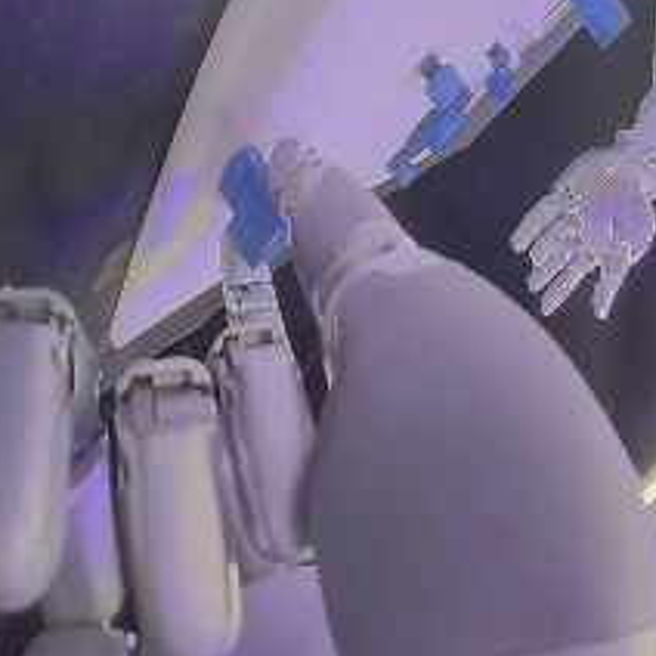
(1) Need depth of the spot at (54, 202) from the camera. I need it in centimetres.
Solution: 8.1 centimetres.
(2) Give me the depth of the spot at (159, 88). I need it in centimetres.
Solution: 7.9 centimetres.
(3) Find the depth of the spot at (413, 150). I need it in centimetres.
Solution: 28.8 centimetres.
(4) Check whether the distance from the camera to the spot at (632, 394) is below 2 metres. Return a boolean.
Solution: True
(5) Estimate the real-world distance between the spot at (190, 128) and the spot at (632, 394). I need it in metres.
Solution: 1.397 metres.
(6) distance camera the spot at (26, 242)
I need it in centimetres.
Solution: 8.3 centimetres.
